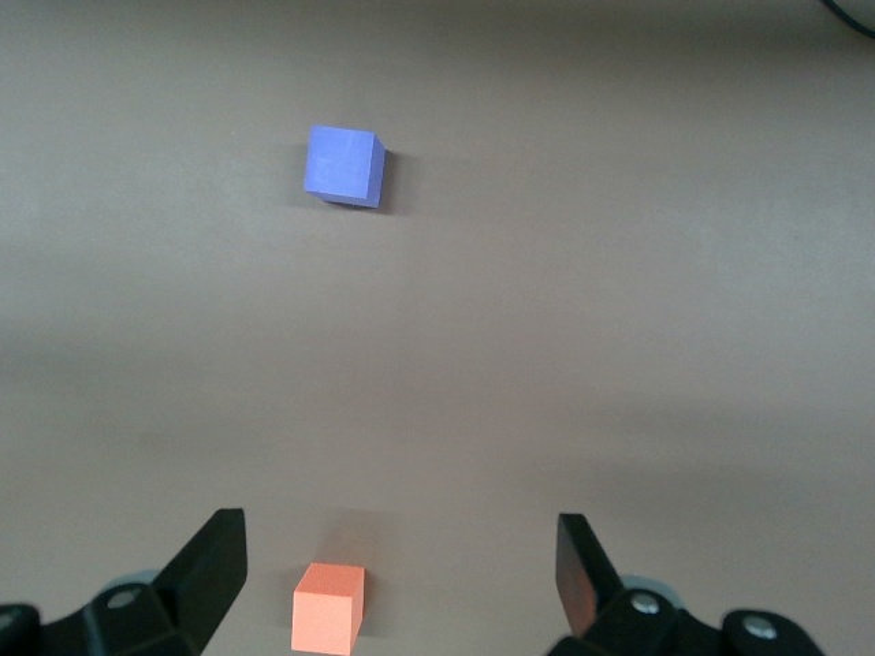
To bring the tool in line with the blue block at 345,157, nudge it left.
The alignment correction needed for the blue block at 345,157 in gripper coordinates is 7 cm to the left and 18 cm up.
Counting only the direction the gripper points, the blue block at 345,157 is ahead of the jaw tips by 34 cm.
